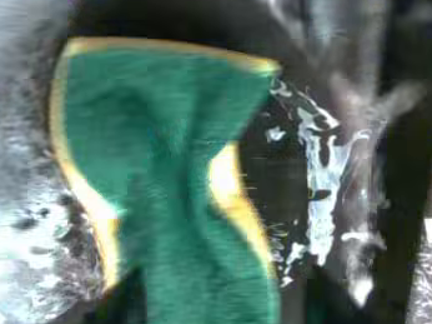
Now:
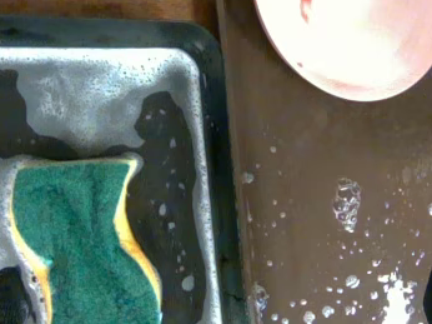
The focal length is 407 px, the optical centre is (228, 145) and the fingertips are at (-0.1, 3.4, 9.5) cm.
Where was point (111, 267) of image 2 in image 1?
[203, 233]
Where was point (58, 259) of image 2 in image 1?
[134, 213]
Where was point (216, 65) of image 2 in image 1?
out of view
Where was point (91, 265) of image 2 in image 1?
[180, 230]
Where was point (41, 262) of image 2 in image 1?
[109, 209]
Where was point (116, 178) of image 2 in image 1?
[238, 100]
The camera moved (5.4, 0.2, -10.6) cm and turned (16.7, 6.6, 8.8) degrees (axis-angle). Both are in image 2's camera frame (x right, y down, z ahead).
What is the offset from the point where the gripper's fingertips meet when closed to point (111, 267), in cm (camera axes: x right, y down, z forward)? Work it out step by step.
Match in image 1: (203, 233)
Lens distortion: small
Corrected for the turn = (203, 233) rotated by (-16.7, -6.6, -8.8) degrees = (175, 379)
Shift in y = 379 - 267 = 112 px
Pixels from centre = 379 - 145 = 234 px
Depth = (focal length * move down - pixels from centre * move ahead) / shift = (407 * 0.2 - 234 * (-10.6)) / 112 = (81.4 - (-2480.4)) / 112 = 2561.8 / 112 = 22.9 cm
Right of the camera = (x - centre x) * depth / focal length = (111 - 228) * 22.9 / 407 = -6.6 cm
Down from the camera = (y - centre y) * depth / focal length = (267 - 145) * 22.9 / 407 = 6.9 cm
Offset = (right, down, depth) - fingertips = (-6.6, 6.9, 22.9) - (-0.1, 3.4, 9.5) = (-6.5, 3.5, 13.4) cm
Would the fingertips close on that exact spot? no
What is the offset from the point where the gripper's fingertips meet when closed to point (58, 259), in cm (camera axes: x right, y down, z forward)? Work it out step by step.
Match in image 1: (134, 213)
Lens distortion: small
Corrected for the turn = (134, 213) rotated by (-16.7, -6.6, -8.8) degrees = (93, 370)
Shift in y = 370 - 259 = 111 px
Pixels from centre = 370 - 145 = 225 px
Depth = (focal length * move down - pixels from centre * move ahead) / shift = (407 * 0.2 - 225 * (-10.6)) / 111 = (81.4 - (-2385)) / 111 = 2466.4 / 111 = 22.2 cm
Right of the camera ≈ -9.4 cm
Down from the camera ≈ 6.3 cm
Offset = (right, down, depth) - fingertips = (-9.4, 6.3, 22.2) - (-0.1, 3.4, 9.5) = (-9.3, 2.9, 12.7) cm
Would the fingertips close on that exact spot? no
